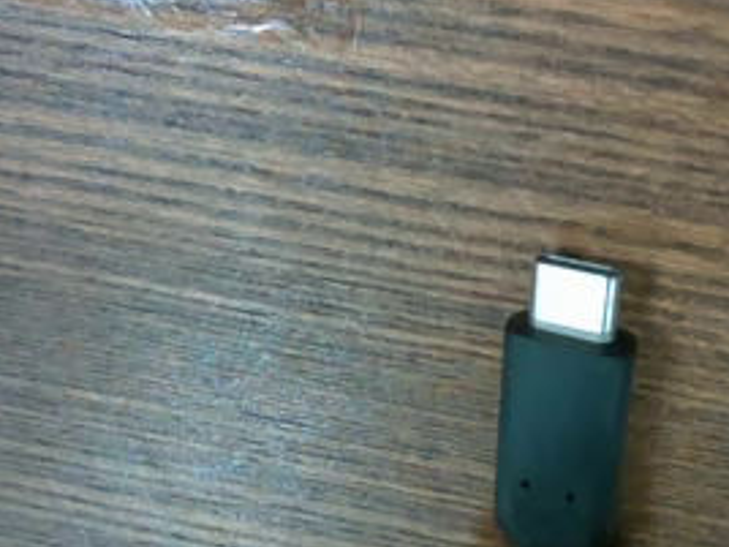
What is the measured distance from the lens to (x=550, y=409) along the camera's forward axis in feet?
0.264

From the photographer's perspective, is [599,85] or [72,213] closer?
[599,85]

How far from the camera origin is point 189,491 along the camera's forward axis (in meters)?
0.103

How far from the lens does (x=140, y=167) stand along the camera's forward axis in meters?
0.090

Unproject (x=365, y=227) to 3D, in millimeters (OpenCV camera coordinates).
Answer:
(1, -4, 85)

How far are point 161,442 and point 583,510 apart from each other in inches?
1.84

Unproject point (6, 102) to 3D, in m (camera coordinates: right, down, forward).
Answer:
(-0.033, -0.016, 0.092)

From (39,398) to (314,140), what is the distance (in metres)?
0.045

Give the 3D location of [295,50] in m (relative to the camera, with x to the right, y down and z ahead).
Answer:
(-0.006, -0.019, 0.081)

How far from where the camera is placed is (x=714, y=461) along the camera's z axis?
0.267 feet

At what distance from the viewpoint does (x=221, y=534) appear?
4.10 inches

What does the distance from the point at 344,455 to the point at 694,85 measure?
0.170 ft

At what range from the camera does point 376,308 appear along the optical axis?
3.45 inches

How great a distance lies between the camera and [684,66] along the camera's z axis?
0.070m

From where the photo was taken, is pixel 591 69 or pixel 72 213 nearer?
pixel 591 69

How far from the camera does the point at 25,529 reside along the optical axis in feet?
0.372

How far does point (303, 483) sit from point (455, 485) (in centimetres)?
1.7

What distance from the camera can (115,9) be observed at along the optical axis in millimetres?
85

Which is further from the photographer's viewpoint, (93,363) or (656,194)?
(93,363)

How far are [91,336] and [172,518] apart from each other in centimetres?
2.3
